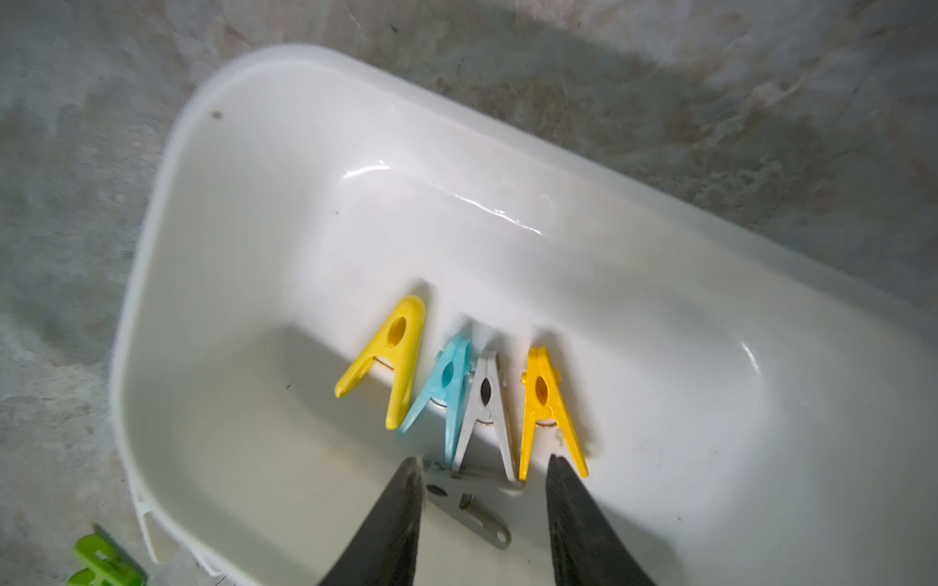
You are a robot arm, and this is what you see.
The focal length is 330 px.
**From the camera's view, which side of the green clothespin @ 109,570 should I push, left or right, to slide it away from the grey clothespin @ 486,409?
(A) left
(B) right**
(B) right

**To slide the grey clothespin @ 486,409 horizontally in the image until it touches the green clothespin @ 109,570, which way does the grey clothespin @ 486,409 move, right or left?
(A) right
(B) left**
(B) left

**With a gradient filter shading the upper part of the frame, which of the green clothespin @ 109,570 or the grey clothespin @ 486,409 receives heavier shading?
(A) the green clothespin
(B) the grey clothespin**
(B) the grey clothespin

